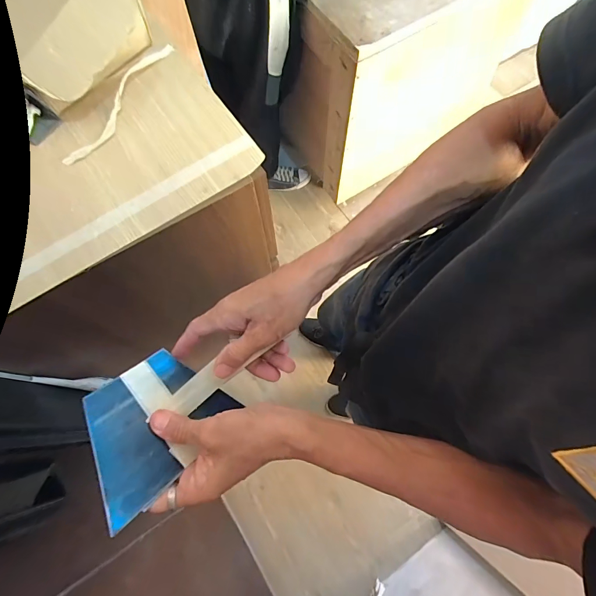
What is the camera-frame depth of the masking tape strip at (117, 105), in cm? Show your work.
Edge pixels: (158, 50), (77, 162)
Physical size parallel to the image plane: about 21.1 cm
Size in pixels = sqrt((158 - 77)^2 + (162 - 50)^2) = 138 px
Focal length: about 350 px
Depth = focal length * physical size / size in pixels = 350 * 21.1 / 138 = 53.5 cm
